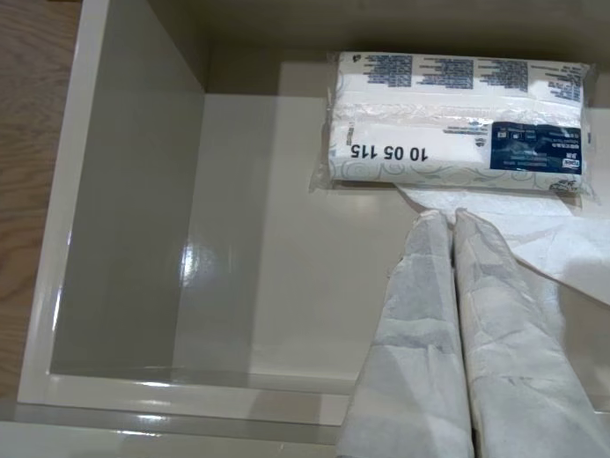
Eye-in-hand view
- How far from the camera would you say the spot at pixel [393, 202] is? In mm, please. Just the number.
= 452
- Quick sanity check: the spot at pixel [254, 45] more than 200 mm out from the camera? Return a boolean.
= true
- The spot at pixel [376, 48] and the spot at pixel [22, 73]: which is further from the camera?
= spot at pixel [22, 73]
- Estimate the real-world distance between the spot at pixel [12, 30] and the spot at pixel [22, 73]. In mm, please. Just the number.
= 80
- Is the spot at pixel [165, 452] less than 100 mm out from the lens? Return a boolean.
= false
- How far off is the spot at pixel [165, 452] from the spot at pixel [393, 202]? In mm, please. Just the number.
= 270
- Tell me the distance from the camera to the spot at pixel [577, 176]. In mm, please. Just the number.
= 400
